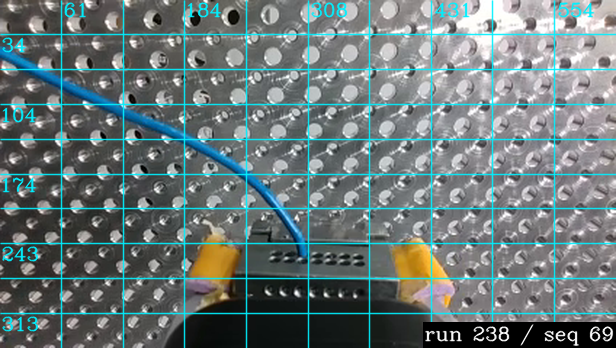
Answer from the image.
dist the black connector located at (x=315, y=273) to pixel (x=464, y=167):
153 mm
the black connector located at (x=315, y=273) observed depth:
113 mm
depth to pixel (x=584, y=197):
240 mm
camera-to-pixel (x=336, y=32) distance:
216 mm
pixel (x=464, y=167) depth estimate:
237 mm
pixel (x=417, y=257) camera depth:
127 mm
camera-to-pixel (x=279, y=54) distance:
222 mm
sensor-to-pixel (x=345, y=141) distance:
235 mm
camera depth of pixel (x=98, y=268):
266 mm
